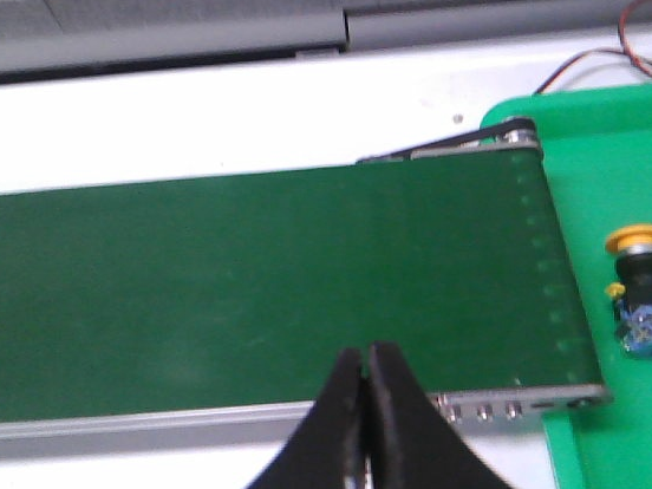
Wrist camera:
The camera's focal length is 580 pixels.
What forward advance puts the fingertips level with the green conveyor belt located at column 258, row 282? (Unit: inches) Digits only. 6.5
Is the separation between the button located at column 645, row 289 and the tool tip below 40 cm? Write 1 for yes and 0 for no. 1
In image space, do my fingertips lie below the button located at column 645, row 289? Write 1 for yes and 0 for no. 1
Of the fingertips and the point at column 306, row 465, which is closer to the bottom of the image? the point at column 306, row 465
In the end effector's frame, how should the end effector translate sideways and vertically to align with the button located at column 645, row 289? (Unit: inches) right by 5.8, then down by 2.5
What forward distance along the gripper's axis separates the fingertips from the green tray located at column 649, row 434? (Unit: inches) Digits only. 5.6
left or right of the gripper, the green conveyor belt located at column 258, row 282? left
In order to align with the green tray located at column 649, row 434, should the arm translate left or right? right
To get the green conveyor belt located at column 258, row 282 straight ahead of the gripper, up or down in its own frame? down
